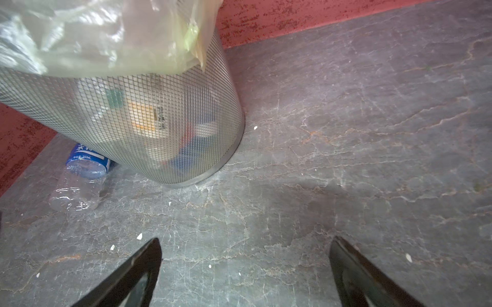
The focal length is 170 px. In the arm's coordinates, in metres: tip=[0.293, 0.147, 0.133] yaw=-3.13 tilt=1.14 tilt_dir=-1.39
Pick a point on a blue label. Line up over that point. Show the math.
Blue label: pixel (81, 152)
Spot straight below the gripper: (279, 267)
Offset right in the image ~ -0.331 m
Offset up in the image ~ 0.174 m
Image right, in the arm's axes = (cos(yaw), sin(yaw)) = (cos(-3.13), sin(-3.13)) = (-1.000, -0.012)
Image up, in the arm's axes = (-sin(yaw), cos(yaw)) = (0.012, -1.000)
Move = offset right * image right + offset up * image up = -0.331 * (-1.000, -0.012) + 0.174 * (0.012, -1.000) = (0.333, -0.170) m
New position = tip + move = (0.293, 0.147) + (0.333, -0.170) = (0.626, -0.023) m
Distance to move = sqrt(0.333**2 + (-0.170)**2) = 0.374 m
Lined up before the move (within 0.02 m)? 0.374 >= 0.02, so no
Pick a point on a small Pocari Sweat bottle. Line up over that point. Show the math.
Small Pocari Sweat bottle: pixel (74, 196)
Spot straight below the gripper: (279, 267)
Offset right in the image ~ -0.313 m
Offset up in the image ~ 0.099 m
Image right, in the arm's axes = (cos(yaw), sin(yaw)) = (cos(-3.13), sin(-3.13)) = (-1.000, -0.012)
Image up, in the arm's axes = (-sin(yaw), cos(yaw)) = (0.012, -1.000)
Move = offset right * image right + offset up * image up = -0.313 * (-1.000, -0.012) + 0.099 * (0.012, -1.000) = (0.314, -0.095) m
New position = tip + move = (0.293, 0.147) + (0.314, -0.095) = (0.607, 0.052) m
Distance to move = sqrt(0.314**2 + (-0.095)**2) = 0.328 m
Lined up before the move (within 0.02 m)? 0.328 >= 0.02, so no
